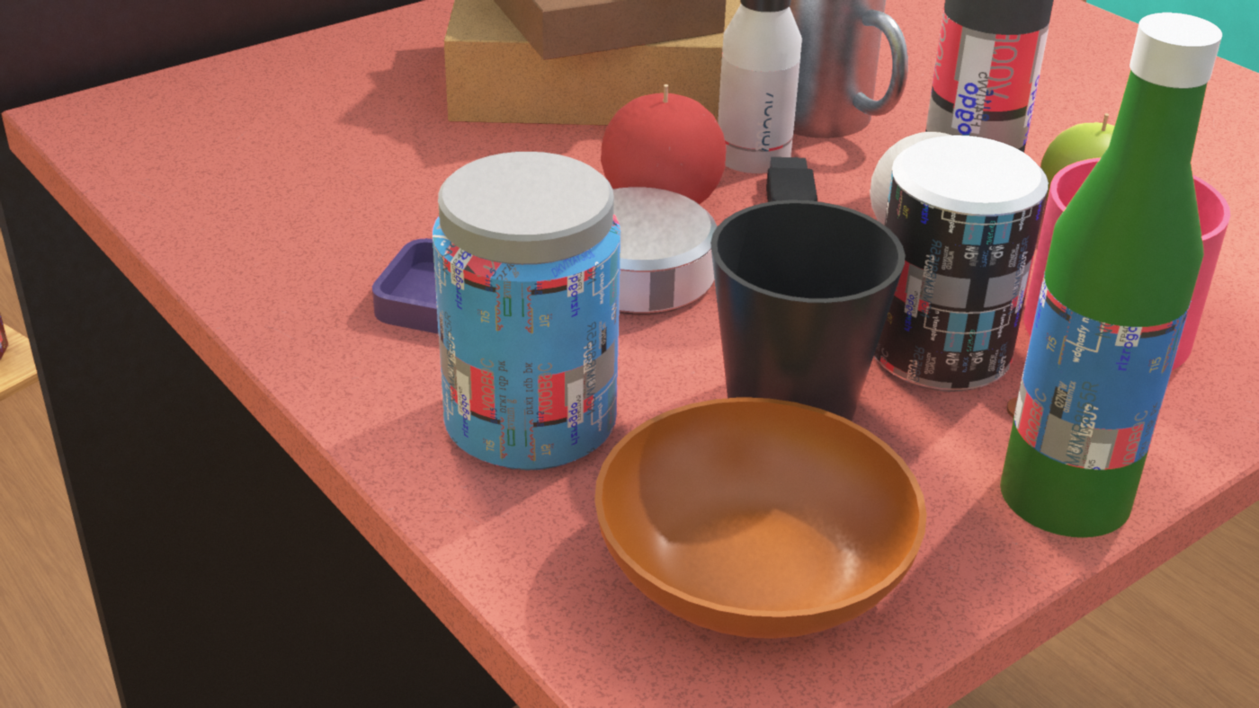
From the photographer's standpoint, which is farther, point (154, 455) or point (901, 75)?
point (154, 455)

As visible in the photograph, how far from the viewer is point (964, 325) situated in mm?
749

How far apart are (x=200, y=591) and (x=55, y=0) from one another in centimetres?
54.8

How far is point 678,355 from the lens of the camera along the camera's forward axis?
2.619 ft

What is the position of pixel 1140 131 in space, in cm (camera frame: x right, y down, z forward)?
(19.7, -8.6, 59.3)

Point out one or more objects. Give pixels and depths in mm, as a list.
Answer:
- bottle (1114, 297): 618 mm
- mug (844, 66): 969 mm

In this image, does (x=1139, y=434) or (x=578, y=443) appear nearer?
(x=1139, y=434)

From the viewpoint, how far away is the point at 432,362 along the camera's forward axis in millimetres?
788

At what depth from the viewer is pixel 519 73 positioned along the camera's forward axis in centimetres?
98.3

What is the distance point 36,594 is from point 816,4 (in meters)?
1.307

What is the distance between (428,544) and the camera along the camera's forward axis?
26.69 inches

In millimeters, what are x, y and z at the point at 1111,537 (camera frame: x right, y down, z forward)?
(217, 83, 692)

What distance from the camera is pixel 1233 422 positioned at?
2.501ft

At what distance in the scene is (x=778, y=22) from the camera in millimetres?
908

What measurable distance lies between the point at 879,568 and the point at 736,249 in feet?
0.578

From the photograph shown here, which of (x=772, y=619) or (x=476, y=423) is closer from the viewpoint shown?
(x=772, y=619)

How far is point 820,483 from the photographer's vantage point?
697 millimetres

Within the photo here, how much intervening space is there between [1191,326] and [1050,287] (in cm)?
18.2
